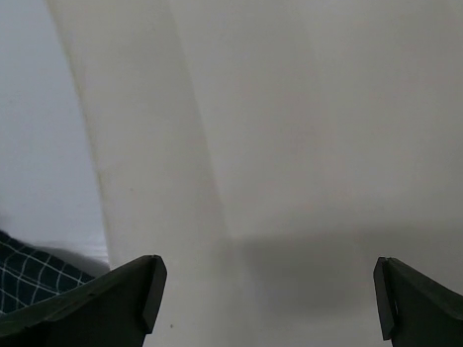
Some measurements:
- the cream fabric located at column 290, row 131 z distance from camera: 23.6 centimetres
